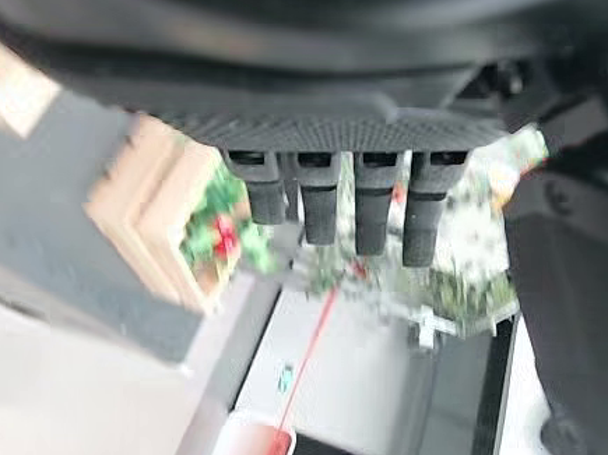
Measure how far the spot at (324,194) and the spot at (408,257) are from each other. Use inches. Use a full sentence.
The actual distance between the spot at (324,194) and the spot at (408,257) is close to 1.8 inches.
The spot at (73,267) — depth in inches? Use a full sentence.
The camera is separated from the spot at (73,267) by 24.5 inches.
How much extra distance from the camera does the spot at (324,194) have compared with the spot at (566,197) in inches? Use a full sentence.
The depth gap between the spot at (566,197) and the farther spot at (324,194) is 3.8 inches.
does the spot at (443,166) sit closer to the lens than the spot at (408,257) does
Yes
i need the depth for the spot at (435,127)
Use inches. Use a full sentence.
Measured from the camera, the spot at (435,127) is 2.8 inches away.
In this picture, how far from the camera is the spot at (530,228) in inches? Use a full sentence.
From where the picture was taken, the spot at (530,228) is about 2.7 inches away.
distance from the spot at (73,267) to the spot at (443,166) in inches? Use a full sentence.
The real-world distance between the spot at (73,267) and the spot at (443,166) is approximately 24.5 inches.
